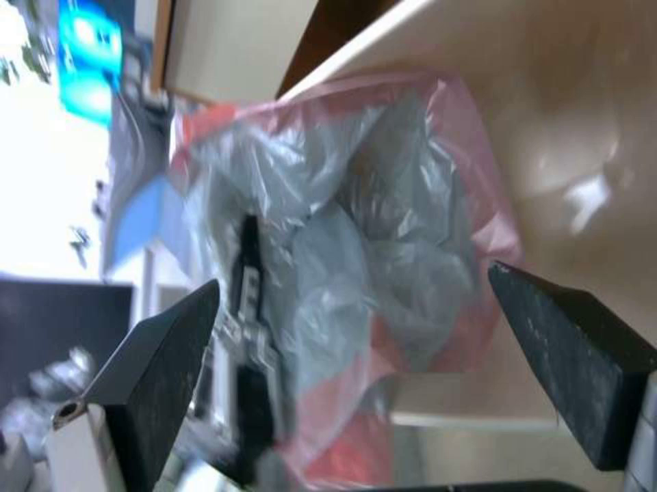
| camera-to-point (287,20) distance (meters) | 0.42 |
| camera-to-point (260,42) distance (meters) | 0.44 |
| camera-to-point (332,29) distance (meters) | 0.70 |
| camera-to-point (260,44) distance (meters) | 0.44 |
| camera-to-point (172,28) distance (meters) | 0.40 |
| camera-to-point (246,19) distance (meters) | 0.41 |
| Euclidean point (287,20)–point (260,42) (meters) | 0.04 |
